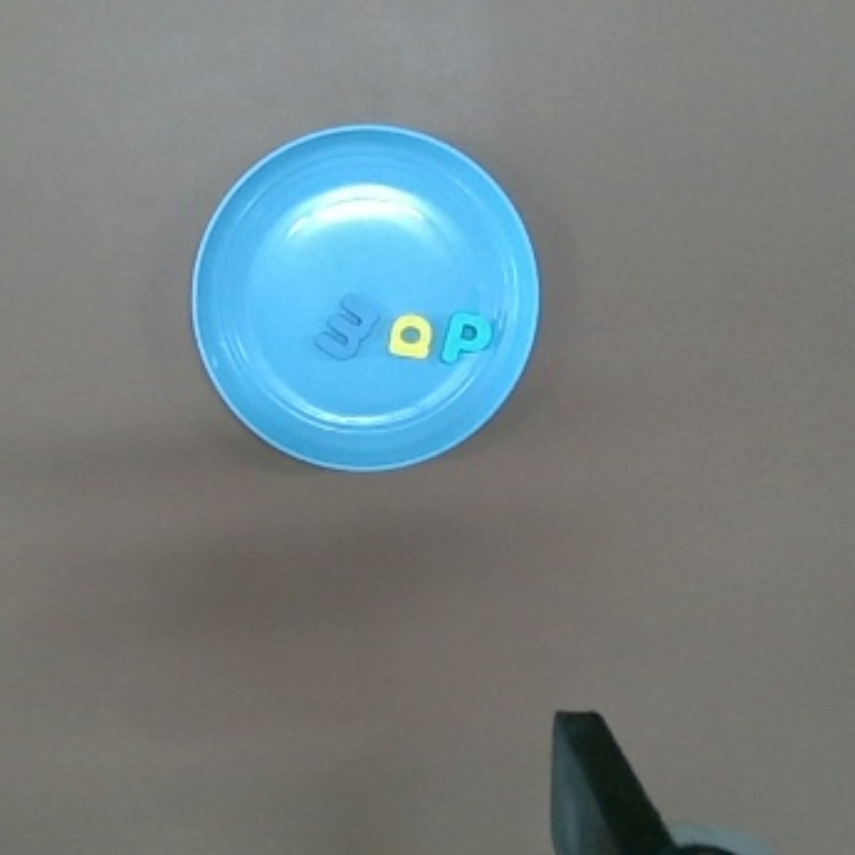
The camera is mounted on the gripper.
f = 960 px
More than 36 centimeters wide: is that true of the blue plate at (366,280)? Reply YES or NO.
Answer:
NO
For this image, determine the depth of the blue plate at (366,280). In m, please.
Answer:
roughly 0.561 meters
